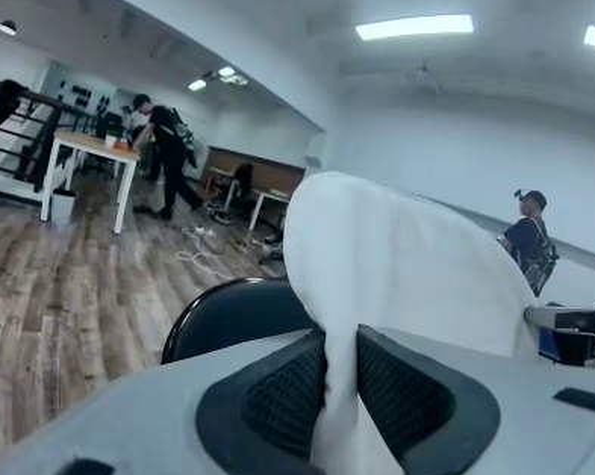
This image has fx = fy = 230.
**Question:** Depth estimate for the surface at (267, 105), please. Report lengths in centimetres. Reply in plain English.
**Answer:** The distance from the camera to the surface at (267, 105) is 516.2 cm.

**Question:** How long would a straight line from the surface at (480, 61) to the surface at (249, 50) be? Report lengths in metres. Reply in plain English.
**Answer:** The estimated distance from the surface at (249, 50) to the surface at (480, 61) is 2.883 m.

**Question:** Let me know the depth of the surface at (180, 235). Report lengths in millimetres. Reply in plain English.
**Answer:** The surface at (180, 235) appears at a camera distance of 2587 mm.

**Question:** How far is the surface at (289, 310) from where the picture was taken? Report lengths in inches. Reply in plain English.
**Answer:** Looking through the camera, the surface at (289, 310) is about 16.2 in away.

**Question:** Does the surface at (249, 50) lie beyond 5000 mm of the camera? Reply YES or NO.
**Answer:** NO

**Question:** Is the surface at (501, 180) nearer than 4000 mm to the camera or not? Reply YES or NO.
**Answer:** YES

